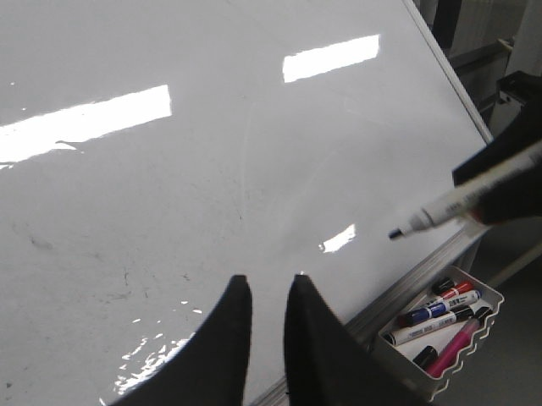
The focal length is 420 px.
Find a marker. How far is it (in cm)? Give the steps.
Location: (454, 203)
Opposite edges: (463, 184), (474, 205)
Span in pixels = sqrt((474 - 463)^2 + (205 - 184)^2) = 24 px
Physical span: about 1.3 cm
Distance = focal length * physical span / span in pixels = 420 * 1.3 / 24 = 22.8 cm
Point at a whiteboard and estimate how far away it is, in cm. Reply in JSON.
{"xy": [174, 164], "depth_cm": 28.4}
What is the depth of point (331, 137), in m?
0.378
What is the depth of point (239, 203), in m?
0.301
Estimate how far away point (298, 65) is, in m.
0.387
